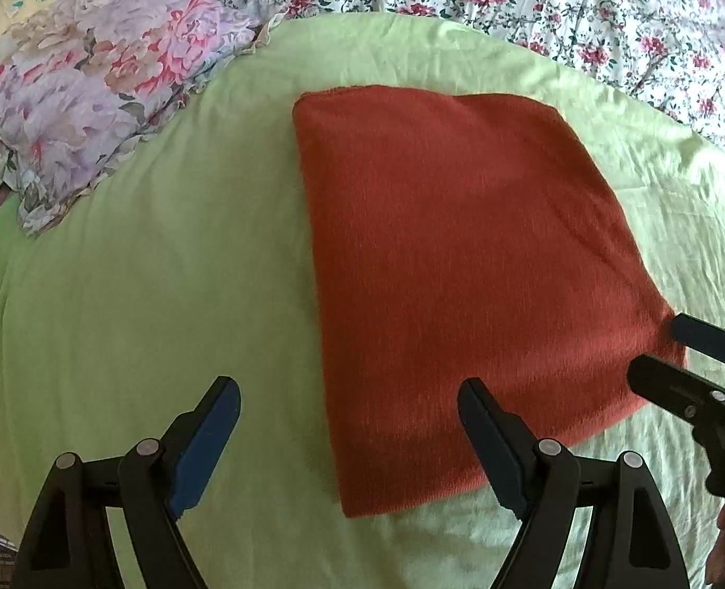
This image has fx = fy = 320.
> Is the surface at (304, 172) more distant from the camera than 3 inches?
yes
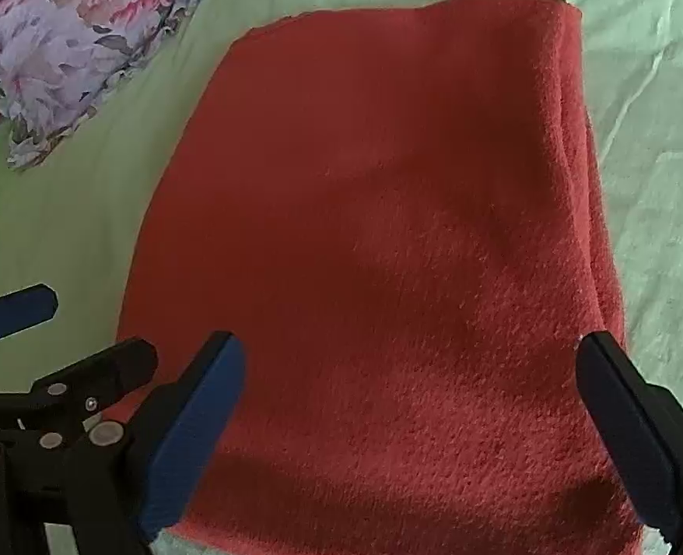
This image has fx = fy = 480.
> Is the surface at (95, 269) more distant from the camera than 5 inches?
yes
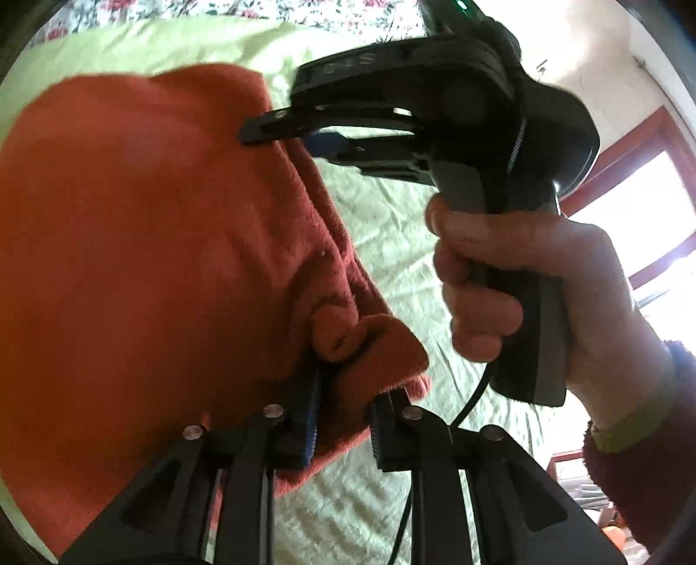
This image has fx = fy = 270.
> Is the surface at (247, 365) more distant from the camera than 10 inches?
no
